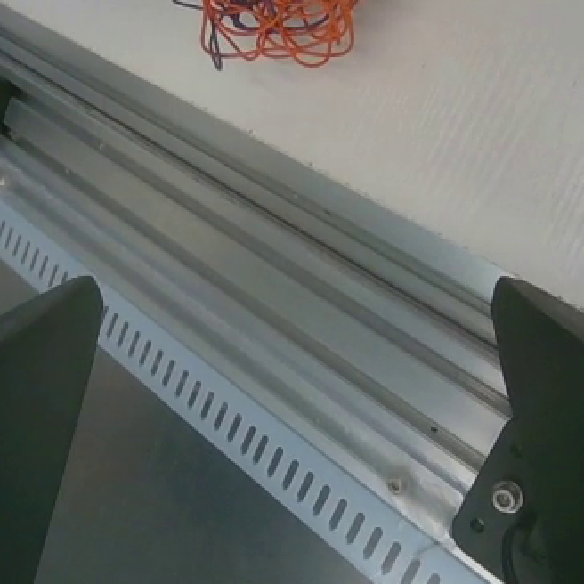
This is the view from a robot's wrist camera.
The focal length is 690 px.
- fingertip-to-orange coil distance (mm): 223
